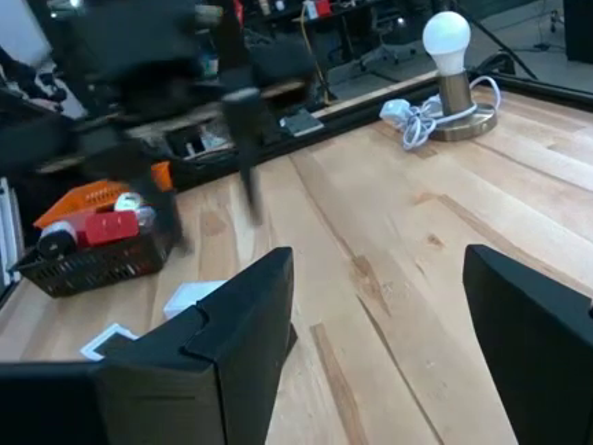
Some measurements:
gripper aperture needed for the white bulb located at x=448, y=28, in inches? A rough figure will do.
From the image, the width of the white bulb located at x=448, y=28 is estimated at 2 inches.
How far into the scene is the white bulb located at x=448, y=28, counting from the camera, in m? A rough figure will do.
The white bulb located at x=448, y=28 appears at a camera distance of 0.58 meters.
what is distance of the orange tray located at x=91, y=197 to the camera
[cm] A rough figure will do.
The orange tray located at x=91, y=197 appears at a camera distance of 63 centimeters.
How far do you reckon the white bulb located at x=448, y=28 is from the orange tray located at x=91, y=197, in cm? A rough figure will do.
A straight line from the white bulb located at x=448, y=28 to the orange tray located at x=91, y=197 would be 54 centimeters long.
